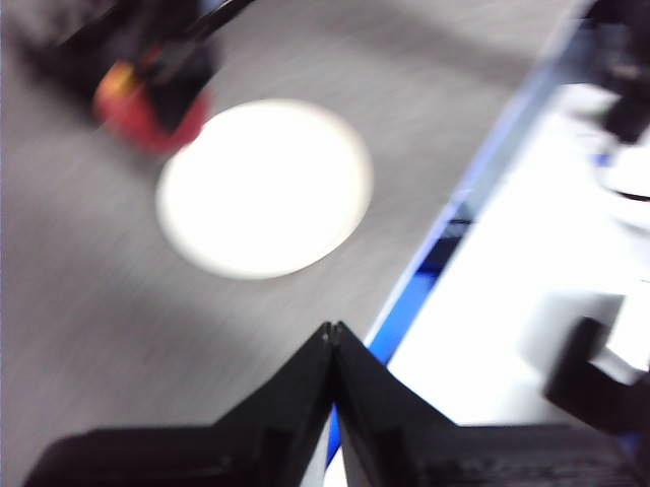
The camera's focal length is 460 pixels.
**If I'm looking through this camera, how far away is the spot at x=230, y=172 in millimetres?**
Approx. 485 mm.

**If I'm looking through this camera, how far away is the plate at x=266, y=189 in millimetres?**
Approx. 478 mm.

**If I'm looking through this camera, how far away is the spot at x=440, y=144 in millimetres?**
Approx. 515 mm.

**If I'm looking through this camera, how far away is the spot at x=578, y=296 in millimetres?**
Approx. 447 mm.

